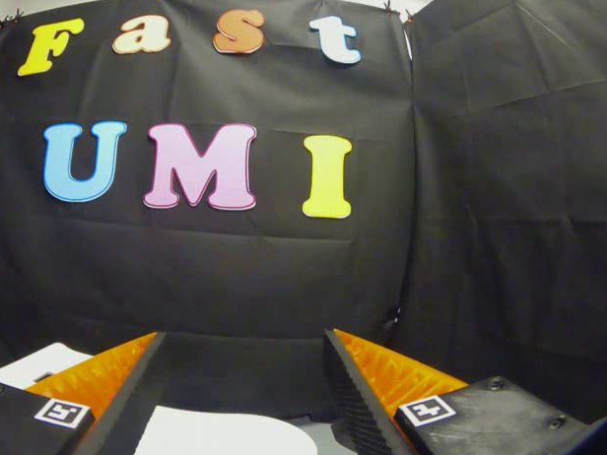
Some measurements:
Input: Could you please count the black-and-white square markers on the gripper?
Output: Two.
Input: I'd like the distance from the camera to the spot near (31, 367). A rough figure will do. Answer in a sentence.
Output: In this image, the depth of the spot near (31, 367) is roughly 18in.
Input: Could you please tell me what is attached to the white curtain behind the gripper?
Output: The curtain is black; colourful letters are on it.
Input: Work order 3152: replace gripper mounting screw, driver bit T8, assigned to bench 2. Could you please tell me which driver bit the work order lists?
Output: The work order lists a T8 driver bit.
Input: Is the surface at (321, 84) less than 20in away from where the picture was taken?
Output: Nope.
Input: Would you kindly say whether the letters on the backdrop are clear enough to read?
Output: Yes, they are clearly legible.
